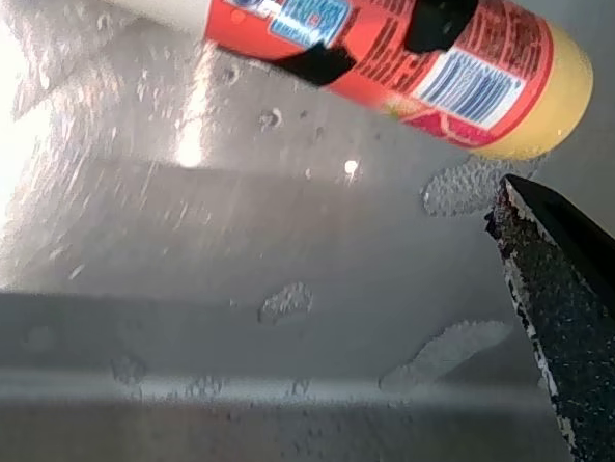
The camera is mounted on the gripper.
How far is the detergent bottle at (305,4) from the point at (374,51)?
around 2.9 cm

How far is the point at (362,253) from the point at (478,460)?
around 11.8 cm

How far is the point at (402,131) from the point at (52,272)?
around 16.5 cm

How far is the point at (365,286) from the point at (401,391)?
around 6.6 cm

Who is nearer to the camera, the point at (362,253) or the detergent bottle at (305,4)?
the detergent bottle at (305,4)

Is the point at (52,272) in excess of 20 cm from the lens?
yes

